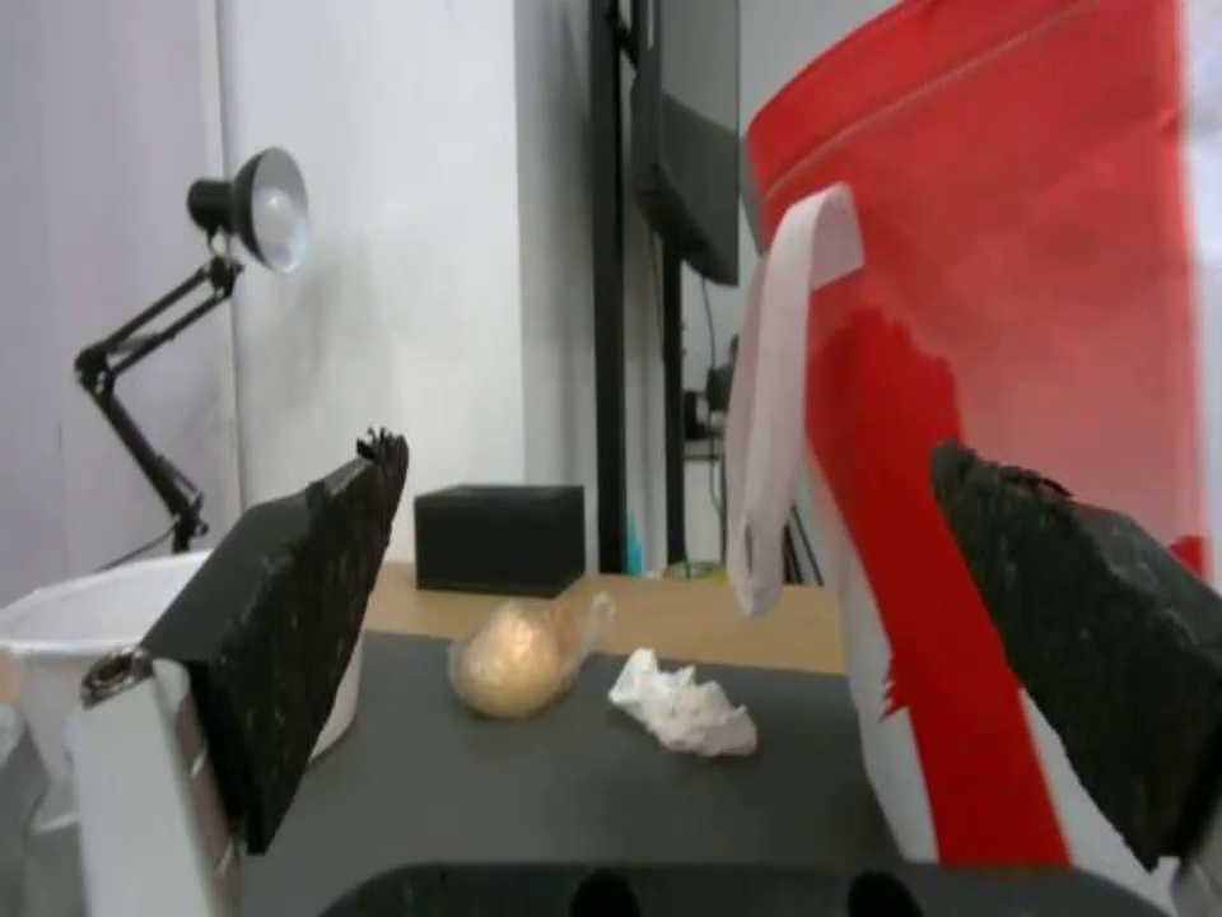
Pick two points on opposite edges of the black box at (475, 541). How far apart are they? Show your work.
Physical span: about 22.5 cm
Edges: (415, 541), (584, 541)
Apparent span = 584 - 415 = 169 px
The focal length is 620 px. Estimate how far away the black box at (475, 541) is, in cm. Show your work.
Distance from the camera = focal length * physical span / apparent span = 620 * 22.5 / 169 = 82.5 cm
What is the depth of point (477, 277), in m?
0.922
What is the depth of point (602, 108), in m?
0.974
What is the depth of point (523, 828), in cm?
36.3
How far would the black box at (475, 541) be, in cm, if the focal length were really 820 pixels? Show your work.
Distance from the camera = focal length * physical span / apparent span = 820 * 22.5 / 169 = 109.2 cm
